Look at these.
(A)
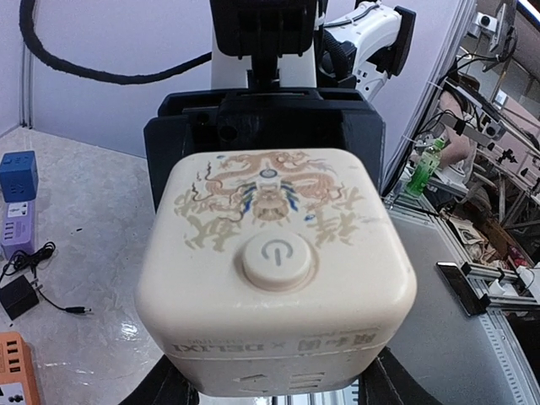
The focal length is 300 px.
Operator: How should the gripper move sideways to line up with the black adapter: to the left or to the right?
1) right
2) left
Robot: 2)
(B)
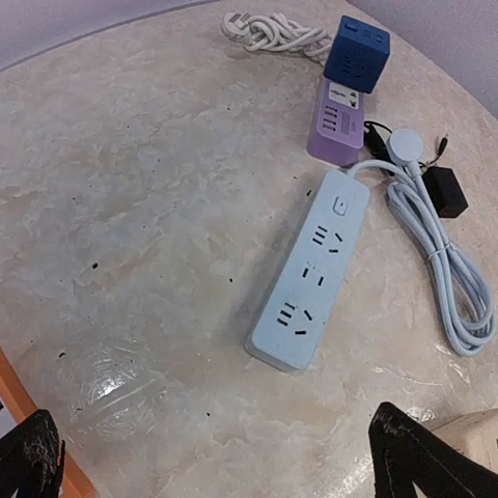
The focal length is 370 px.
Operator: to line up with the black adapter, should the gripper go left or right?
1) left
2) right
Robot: 2)
